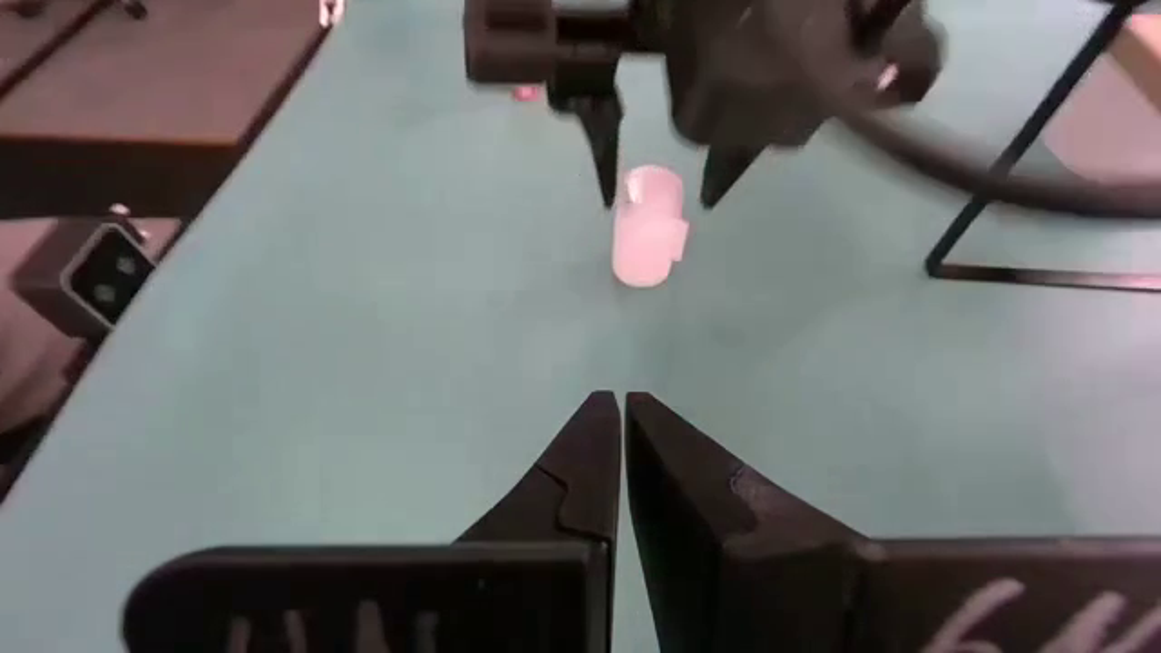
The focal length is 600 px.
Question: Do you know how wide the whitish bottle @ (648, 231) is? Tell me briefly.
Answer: Width-wise, the whitish bottle @ (648, 231) comes in at 0.037 m.

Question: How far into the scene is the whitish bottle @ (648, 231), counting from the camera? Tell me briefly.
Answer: The whitish bottle @ (648, 231) appears at a camera distance of 0.290 m.

